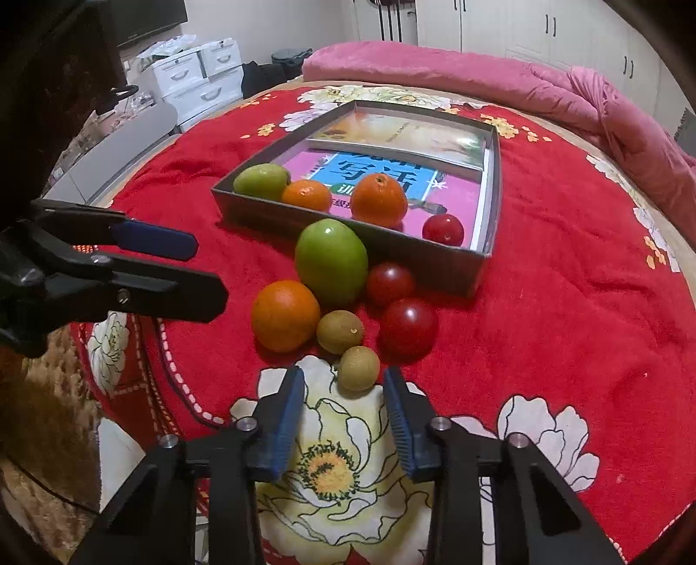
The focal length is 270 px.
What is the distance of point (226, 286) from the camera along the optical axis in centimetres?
18.1

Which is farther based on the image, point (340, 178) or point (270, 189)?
point (340, 178)

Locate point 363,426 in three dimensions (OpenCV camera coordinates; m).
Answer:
(0.009, 0.061, 0.122)

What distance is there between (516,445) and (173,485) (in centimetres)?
10.2

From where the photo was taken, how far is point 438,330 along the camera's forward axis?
148 mm

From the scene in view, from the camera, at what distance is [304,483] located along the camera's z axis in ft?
0.358

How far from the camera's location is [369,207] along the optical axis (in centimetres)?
16.9

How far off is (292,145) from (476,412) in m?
0.315

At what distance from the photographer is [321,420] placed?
0.126 meters

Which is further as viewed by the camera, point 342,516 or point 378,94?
point 378,94

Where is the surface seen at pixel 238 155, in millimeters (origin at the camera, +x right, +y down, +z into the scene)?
(-148, -207, 308)

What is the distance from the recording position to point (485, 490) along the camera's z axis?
8.9cm

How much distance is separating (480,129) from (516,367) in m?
0.347

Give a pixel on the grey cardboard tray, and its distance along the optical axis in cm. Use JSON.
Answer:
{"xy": [428, 259], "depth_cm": 15.0}

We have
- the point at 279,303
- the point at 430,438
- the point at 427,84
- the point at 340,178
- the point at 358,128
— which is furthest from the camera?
the point at 427,84

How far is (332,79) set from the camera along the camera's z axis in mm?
609

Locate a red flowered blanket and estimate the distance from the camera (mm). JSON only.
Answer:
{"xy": [543, 304], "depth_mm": 143}

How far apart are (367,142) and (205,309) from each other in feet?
0.879

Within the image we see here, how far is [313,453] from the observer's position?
4.59 inches

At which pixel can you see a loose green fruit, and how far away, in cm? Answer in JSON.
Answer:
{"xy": [331, 261], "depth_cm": 14.6}
